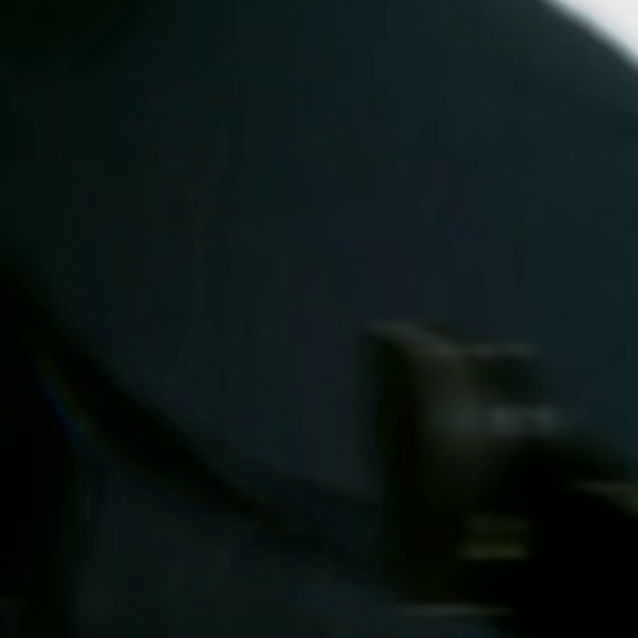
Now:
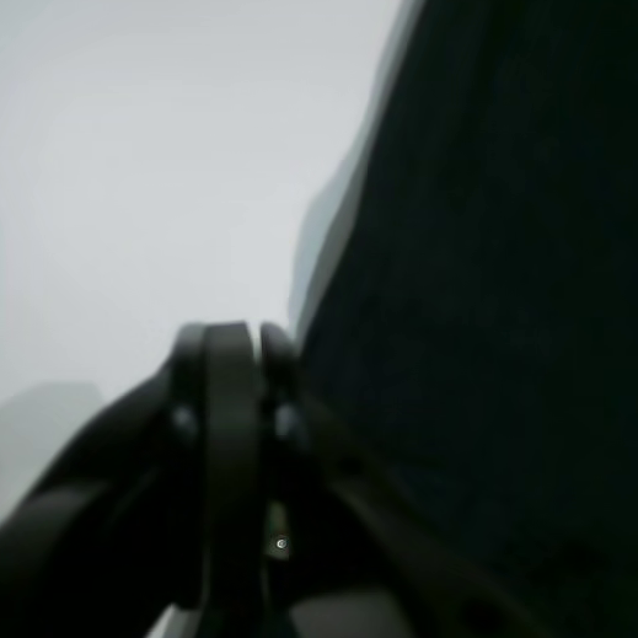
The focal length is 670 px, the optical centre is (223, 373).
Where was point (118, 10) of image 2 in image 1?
out of view
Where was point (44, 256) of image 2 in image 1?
out of view
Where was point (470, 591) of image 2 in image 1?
on the gripper
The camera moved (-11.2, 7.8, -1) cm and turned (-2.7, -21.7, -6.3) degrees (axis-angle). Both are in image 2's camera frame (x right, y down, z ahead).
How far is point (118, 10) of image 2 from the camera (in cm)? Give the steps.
In image 1: out of view, so can't triangulate
Depth ≈ 18.4 cm
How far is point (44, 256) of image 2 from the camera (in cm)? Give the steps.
In image 1: out of view, so can't triangulate
Depth ≈ 18.2 cm
